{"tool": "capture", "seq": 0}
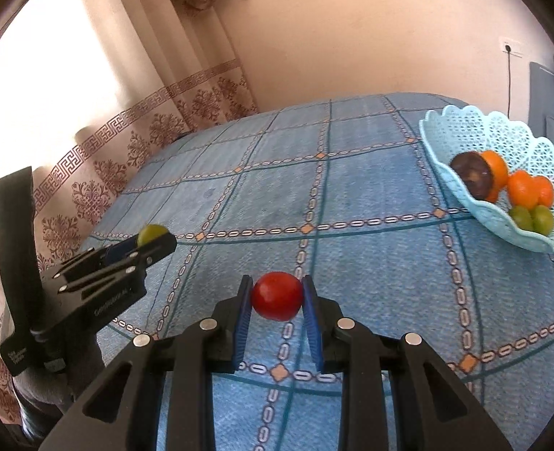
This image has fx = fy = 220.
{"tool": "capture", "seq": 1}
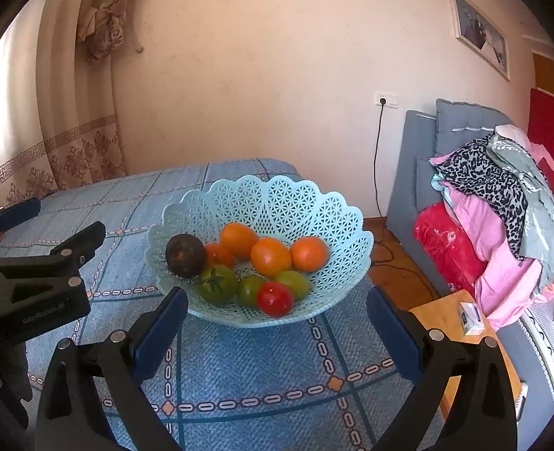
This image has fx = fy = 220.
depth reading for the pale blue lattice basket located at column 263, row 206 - 11.6 inches
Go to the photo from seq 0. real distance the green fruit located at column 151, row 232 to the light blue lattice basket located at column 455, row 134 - 13.4 inches
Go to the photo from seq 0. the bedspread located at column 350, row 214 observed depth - 7.9 inches
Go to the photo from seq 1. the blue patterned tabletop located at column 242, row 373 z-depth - 5.4 inches
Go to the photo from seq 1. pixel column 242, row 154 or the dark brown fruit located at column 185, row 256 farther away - pixel column 242, row 154
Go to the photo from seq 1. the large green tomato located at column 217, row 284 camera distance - 6.6 inches
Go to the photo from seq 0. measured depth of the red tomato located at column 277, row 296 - 4.2 inches
